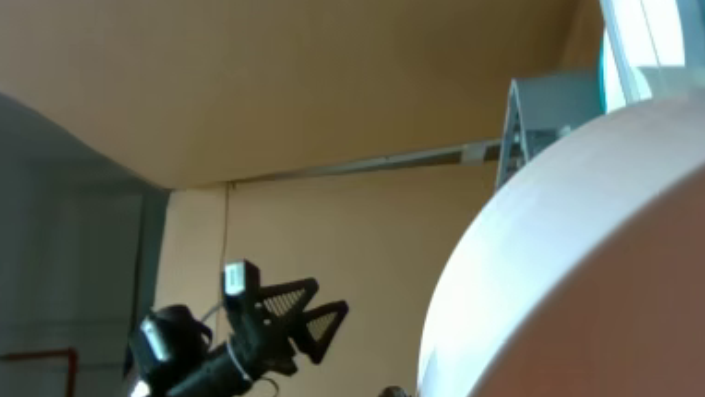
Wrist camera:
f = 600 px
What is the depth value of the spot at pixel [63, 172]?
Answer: It's roughly 319.1 centimetres from the lens.
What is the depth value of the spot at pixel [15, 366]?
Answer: It's roughly 290.5 centimetres from the lens.
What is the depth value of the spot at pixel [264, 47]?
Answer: It's roughly 80.5 centimetres from the lens.
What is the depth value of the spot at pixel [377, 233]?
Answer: It's roughly 120.0 centimetres from the lens.
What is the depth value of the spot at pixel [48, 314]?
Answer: It's roughly 302.2 centimetres from the lens.
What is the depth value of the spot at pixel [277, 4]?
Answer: It's roughly 72.1 centimetres from the lens.
